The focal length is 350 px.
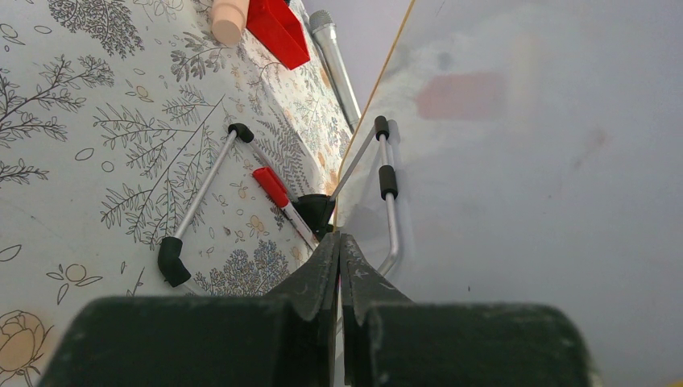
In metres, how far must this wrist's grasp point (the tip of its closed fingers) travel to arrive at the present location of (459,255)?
0.05

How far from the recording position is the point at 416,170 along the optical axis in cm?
19.6

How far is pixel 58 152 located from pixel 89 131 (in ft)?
0.07

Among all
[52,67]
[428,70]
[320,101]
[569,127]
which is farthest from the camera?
[320,101]

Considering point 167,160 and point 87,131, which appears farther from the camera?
point 167,160

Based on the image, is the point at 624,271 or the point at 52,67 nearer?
the point at 624,271

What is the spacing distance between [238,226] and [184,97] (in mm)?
99

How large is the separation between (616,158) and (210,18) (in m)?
0.33

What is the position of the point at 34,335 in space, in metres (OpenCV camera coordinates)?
(-0.109, 0.049, 0.122)

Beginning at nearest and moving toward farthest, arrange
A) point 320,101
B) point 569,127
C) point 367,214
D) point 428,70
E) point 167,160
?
point 569,127
point 167,160
point 428,70
point 367,214
point 320,101

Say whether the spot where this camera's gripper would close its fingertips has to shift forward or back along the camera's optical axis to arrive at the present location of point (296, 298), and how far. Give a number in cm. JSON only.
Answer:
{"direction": "back", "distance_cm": 7.1}

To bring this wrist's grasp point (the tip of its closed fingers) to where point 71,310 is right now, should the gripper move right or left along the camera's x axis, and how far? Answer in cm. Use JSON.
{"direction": "left", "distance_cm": 10.5}

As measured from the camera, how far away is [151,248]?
6.97 inches

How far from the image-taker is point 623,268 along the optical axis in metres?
0.08

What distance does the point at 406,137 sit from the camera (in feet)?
0.75

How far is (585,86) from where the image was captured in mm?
103

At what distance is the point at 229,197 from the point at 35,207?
0.12 m

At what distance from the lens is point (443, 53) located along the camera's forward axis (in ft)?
0.70

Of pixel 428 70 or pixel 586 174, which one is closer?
pixel 586 174

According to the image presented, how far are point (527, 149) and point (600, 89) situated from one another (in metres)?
0.03

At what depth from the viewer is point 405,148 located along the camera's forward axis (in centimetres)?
22.2

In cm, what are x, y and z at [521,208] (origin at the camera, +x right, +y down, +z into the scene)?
(5.8, 0.4, 11.1)

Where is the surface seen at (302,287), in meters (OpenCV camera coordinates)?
(-0.010, 0.022, 0.086)

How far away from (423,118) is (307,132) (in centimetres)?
26.6

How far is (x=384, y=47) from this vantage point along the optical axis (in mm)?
730

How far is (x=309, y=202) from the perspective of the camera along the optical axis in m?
0.35

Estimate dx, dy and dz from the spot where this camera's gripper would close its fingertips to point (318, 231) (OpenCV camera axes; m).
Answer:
(-0.023, 0.017, 0.208)
